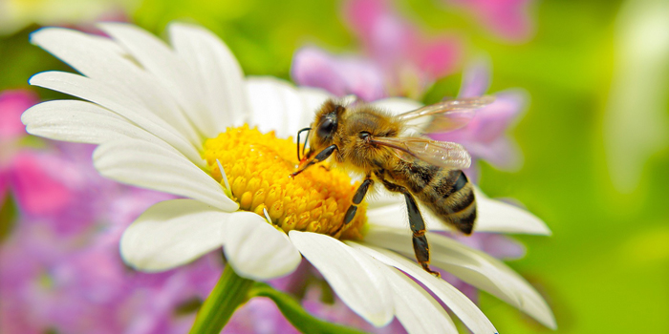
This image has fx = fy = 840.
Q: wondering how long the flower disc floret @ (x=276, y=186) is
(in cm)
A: 1.3 centimeters
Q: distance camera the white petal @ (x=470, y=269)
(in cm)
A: 6.0 centimeters
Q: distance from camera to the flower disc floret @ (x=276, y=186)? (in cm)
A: 6.1 centimeters
